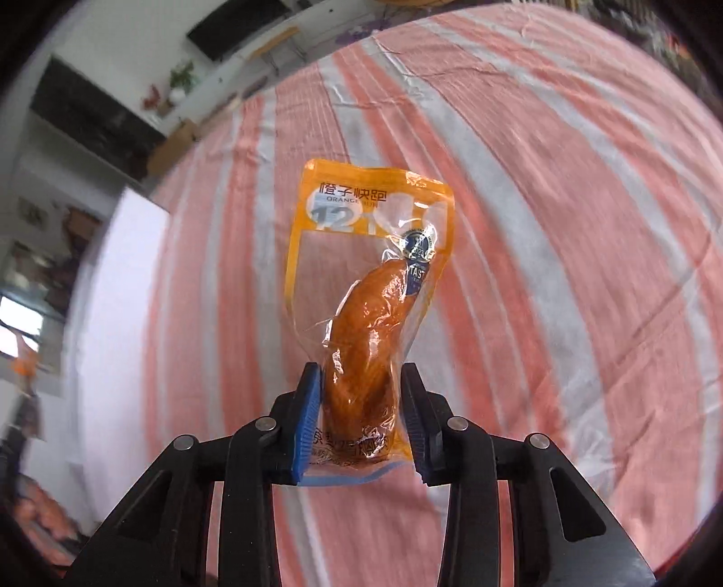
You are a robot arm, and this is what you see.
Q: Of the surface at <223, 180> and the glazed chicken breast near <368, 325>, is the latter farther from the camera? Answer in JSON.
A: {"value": false}
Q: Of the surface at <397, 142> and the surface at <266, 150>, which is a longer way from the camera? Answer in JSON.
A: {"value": "surface at <266, 150>"}
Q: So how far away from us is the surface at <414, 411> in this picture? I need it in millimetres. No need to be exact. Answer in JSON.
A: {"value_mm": 84}
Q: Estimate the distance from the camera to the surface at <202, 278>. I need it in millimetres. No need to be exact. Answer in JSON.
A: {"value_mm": 300}
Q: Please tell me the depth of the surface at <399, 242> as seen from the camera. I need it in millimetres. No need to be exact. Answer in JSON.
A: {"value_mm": 129}
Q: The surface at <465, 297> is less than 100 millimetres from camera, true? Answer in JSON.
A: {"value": false}
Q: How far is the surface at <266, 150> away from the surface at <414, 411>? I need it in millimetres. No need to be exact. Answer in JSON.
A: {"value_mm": 373}
